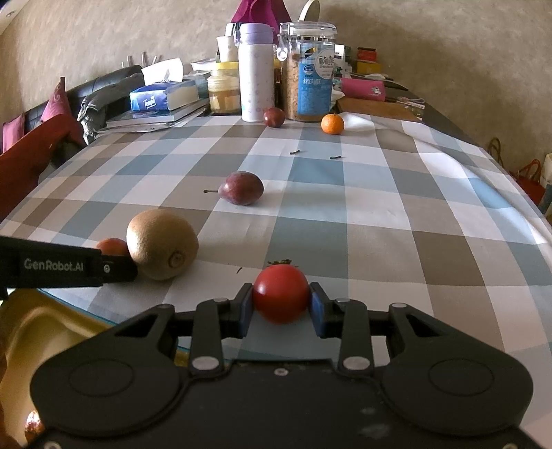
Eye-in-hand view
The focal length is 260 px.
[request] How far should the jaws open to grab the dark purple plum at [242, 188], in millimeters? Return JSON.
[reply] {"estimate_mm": 38}
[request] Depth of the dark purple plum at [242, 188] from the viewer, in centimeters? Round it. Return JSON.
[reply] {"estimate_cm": 24}
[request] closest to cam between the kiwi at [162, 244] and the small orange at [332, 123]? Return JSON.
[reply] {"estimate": "kiwi"}
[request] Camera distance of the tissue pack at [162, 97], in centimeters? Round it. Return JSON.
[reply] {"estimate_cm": 49}
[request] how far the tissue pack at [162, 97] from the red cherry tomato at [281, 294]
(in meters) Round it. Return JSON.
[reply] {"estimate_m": 0.56}
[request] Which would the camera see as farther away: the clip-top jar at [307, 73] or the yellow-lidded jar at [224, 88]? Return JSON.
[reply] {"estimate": "yellow-lidded jar"}
